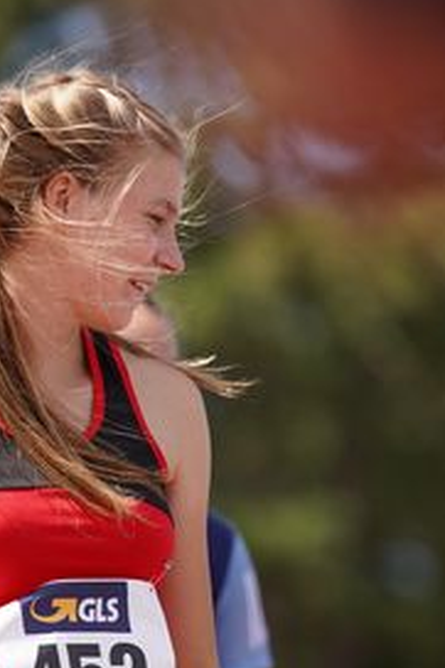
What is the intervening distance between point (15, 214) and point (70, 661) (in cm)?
57

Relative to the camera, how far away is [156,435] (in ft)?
19.3

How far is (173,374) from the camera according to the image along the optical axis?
6.08 meters

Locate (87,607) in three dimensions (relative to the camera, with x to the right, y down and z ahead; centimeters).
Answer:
(-14, 28, 554)

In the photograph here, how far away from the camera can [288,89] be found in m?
24.3

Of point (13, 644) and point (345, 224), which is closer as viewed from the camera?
point (13, 644)

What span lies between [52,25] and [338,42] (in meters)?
18.8

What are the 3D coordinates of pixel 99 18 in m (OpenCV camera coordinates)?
(-0.90, -2.30, 39.17)

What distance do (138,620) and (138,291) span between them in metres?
0.41

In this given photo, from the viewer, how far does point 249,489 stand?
43336 millimetres

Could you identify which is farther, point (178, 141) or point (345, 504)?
point (345, 504)

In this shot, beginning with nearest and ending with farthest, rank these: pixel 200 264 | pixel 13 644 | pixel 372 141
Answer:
pixel 13 644 < pixel 372 141 < pixel 200 264

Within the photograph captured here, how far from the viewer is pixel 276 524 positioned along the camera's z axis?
40.7m

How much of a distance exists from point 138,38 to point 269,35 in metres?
16.5

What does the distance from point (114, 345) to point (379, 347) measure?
37.5 m

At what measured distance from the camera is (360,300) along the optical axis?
42.0m

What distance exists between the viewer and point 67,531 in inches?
218

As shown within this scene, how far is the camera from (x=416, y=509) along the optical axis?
46012 millimetres

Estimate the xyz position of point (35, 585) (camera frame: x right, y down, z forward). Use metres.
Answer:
(-0.19, 0.26, 5.51)

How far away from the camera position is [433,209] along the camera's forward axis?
38512 mm

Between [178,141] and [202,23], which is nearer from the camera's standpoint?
[178,141]

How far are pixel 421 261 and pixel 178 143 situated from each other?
118 ft

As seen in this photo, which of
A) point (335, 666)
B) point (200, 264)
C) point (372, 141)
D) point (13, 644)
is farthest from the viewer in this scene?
point (335, 666)
